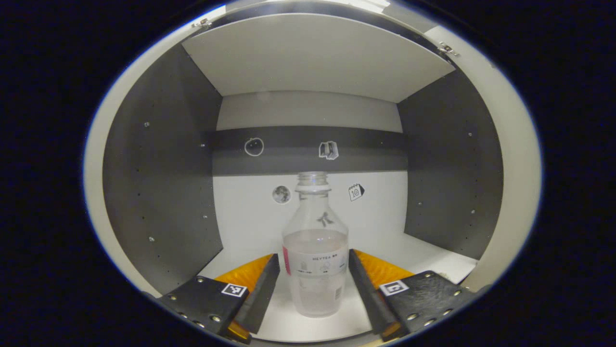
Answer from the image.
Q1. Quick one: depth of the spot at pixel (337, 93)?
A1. 35.0 cm

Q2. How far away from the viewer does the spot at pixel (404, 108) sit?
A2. 34.6 cm

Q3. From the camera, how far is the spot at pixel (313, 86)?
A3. 32.2 cm

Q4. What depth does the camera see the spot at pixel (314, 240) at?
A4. 11.2 cm

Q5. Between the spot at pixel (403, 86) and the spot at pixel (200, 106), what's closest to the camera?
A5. the spot at pixel (200, 106)

